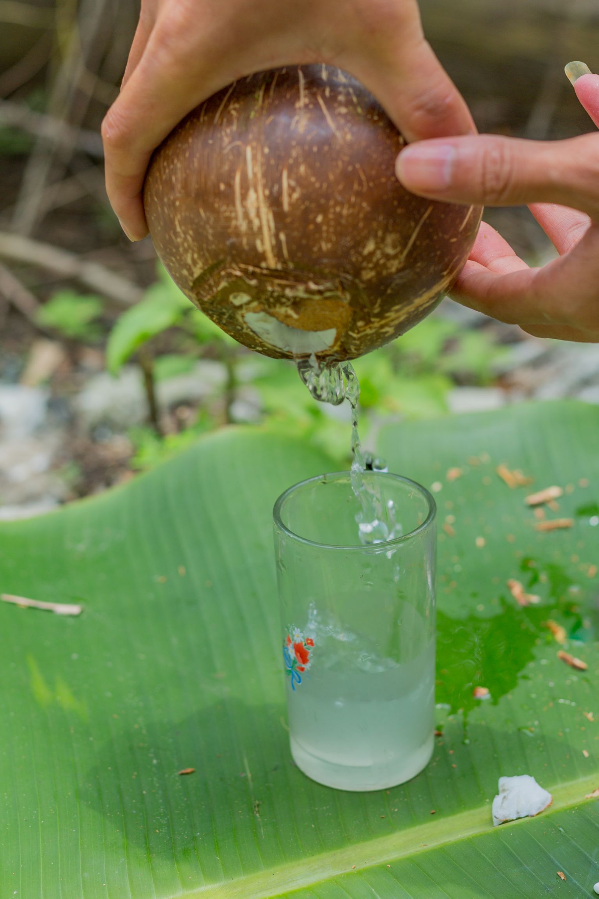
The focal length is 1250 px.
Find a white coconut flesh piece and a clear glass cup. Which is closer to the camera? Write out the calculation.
White coconut flesh piece: pixel (289, 334), depth ≈ 44.1 cm
Clear glass cup: pixel (357, 630), depth ≈ 50.9 cm
Depths: 44.1 < 50.9
Answer: white coconut flesh piece
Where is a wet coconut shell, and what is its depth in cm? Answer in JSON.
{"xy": [300, 219], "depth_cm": 40.3}
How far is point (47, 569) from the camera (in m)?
0.645
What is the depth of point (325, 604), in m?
0.506
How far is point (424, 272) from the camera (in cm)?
42.7
